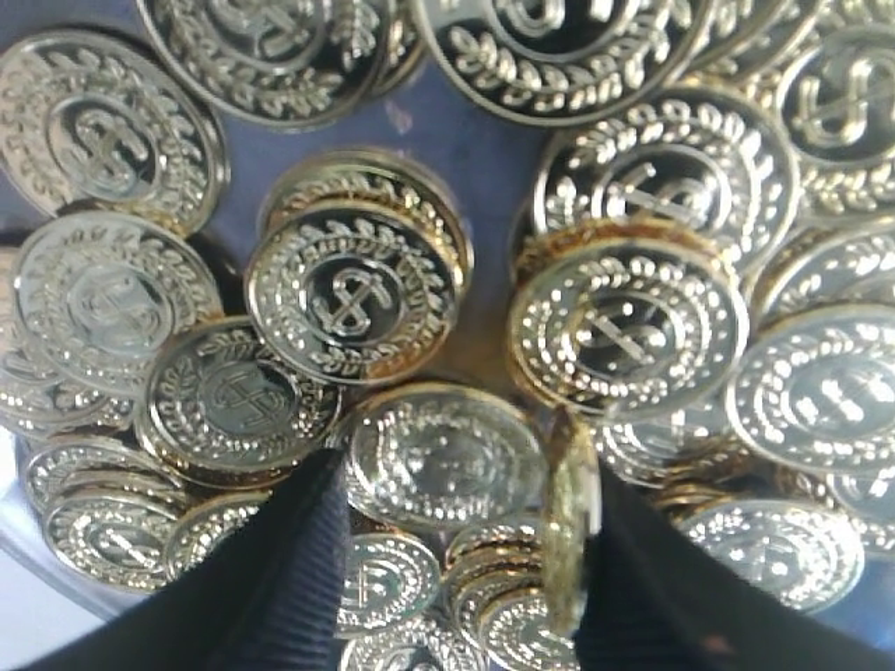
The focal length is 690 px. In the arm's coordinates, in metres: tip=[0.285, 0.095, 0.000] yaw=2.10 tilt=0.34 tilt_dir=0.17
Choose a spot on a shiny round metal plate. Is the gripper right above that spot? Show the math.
Shiny round metal plate: at (101, 126)
Going straight down, the gripper lands at: (457, 481)
Error right in the image ≈ -0.052 m
Error up in the image ≈ 0.059 m
Image right, in the arm's axes = (cos(yaw), sin(yaw)) = (cos(2.10), sin(2.10)) = (-0.505, 0.863)
Image up, in the arm's axes = (-sin(yaw), cos(yaw)) = (-0.863, -0.505)
Move = error right × image right + error up × image up = -0.052 × (-0.505, 0.863) + 0.059 × (-0.863, -0.505) = (-0.025, -0.075) m
Target = tip + move = (0.285, 0.095) + (-0.025, -0.075) = (0.260, 0.020) m
Distance to move = √((-0.025)² + (-0.075)²) = 0.079 m
Lined up (within 0.02 m)? 0.079 ≥ 0.02, so no
